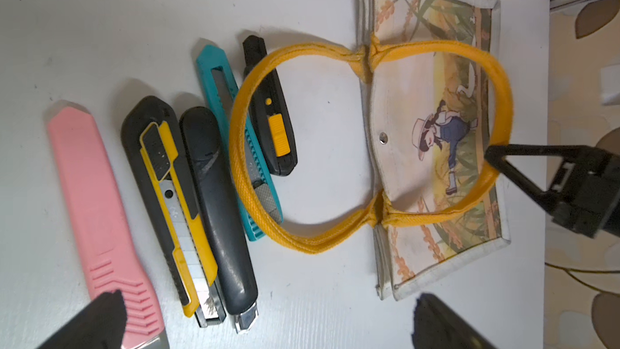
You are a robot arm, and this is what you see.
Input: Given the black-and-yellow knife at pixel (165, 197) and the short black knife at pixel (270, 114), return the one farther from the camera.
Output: short black knife
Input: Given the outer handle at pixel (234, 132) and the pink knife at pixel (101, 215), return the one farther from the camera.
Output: outer handle
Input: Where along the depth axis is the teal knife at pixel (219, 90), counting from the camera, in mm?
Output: 224
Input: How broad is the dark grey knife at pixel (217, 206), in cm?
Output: 2.8
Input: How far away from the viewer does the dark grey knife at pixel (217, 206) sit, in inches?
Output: 8.3
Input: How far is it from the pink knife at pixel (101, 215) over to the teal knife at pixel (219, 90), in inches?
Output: 4.3
